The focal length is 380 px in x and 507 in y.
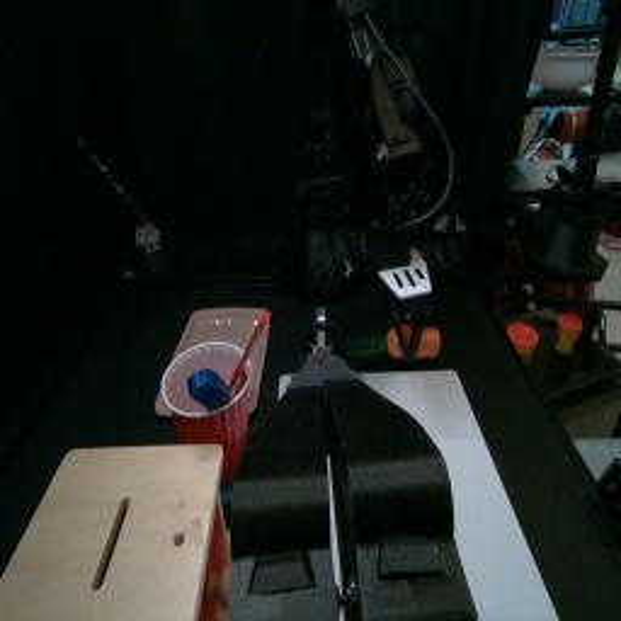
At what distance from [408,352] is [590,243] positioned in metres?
0.379

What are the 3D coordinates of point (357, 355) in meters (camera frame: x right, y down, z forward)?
(0.073, 0.050, 0.609)

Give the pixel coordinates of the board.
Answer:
[474, 462]

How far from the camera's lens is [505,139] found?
833 mm

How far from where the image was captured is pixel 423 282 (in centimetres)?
48.3

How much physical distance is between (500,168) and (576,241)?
0.905ft

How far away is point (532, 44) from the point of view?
0.755m

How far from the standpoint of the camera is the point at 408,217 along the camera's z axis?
458 mm

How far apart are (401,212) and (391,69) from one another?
138 mm

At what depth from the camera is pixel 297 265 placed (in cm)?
80.3

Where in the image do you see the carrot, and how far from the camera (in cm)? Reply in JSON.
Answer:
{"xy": [428, 343], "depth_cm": 56.6}

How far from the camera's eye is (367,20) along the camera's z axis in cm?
47.2

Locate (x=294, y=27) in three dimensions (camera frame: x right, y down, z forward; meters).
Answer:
(-0.035, -0.444, 0.782)

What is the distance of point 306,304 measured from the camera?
28.97 inches

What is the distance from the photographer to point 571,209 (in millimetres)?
638
